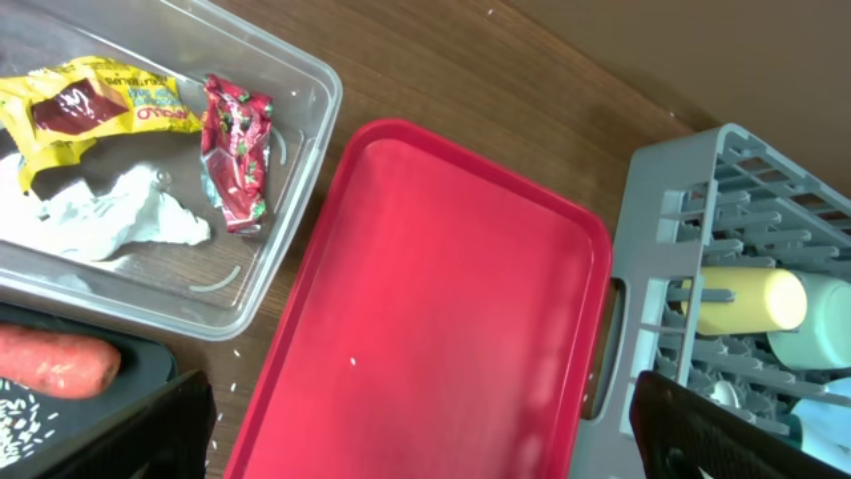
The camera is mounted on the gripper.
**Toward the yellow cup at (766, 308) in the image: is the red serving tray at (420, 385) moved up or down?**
up

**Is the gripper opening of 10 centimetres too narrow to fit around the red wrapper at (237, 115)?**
no

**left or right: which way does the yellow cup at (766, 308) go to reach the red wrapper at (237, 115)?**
left

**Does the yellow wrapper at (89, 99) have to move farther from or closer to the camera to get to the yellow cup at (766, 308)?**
farther

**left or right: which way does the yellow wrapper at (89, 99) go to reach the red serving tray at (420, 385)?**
right

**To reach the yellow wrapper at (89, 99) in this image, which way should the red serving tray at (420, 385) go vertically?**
up

